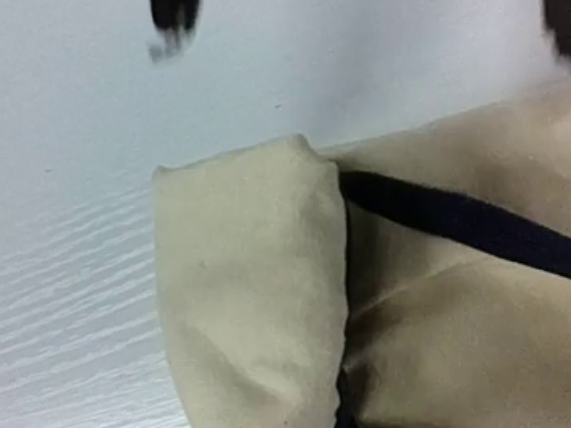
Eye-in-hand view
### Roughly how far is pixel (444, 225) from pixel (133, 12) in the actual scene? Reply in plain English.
10.1 centimetres

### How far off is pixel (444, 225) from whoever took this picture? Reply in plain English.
The camera is 11.0 centimetres from pixel (444, 225).

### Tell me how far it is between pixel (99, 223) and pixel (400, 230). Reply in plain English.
Estimated: 7.1 centimetres.

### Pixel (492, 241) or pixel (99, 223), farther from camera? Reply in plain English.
It would be pixel (99, 223).

